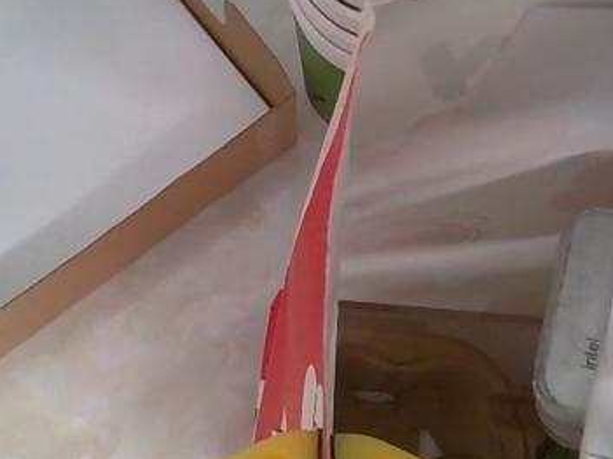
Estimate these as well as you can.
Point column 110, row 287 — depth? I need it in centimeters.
Maybe 34.3 cm.
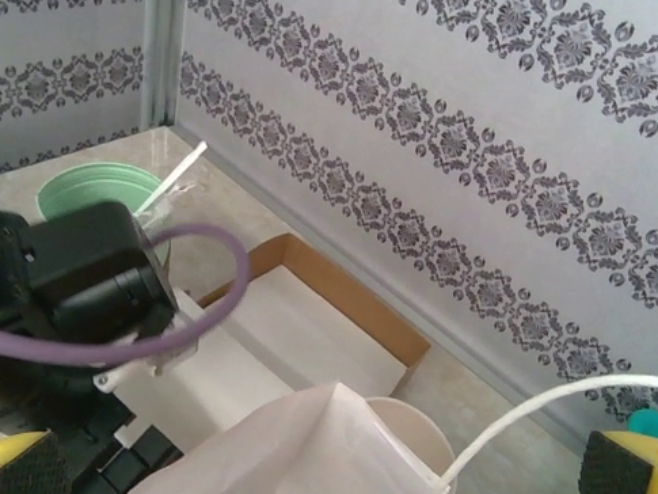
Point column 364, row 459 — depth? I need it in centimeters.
Maybe 24.6 cm.
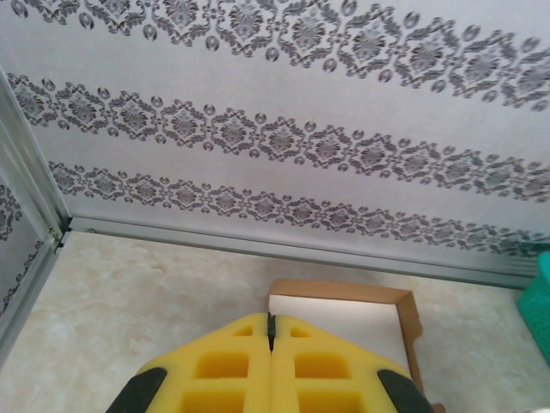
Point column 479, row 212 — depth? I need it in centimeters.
Maybe 51.0 cm.
